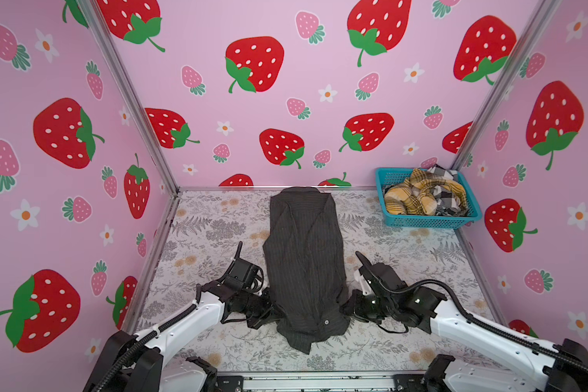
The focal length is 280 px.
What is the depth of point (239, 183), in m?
1.260
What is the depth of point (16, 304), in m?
0.557
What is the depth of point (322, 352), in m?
0.820
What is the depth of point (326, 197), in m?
1.179
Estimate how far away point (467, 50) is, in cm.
84.9
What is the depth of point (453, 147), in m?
1.115
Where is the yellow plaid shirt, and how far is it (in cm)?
(436, 189), 107.3 cm
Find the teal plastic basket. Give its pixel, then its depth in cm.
(473, 214), 104.2 cm
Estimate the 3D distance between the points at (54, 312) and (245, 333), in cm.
47.2
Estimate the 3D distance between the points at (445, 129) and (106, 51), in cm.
113.6
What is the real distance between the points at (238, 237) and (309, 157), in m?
0.430
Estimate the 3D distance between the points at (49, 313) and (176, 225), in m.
0.510
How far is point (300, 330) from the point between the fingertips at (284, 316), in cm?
7.6
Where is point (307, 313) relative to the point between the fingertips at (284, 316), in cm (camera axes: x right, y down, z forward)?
6.9, 1.1, 5.5
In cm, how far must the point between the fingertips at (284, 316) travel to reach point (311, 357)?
14.0
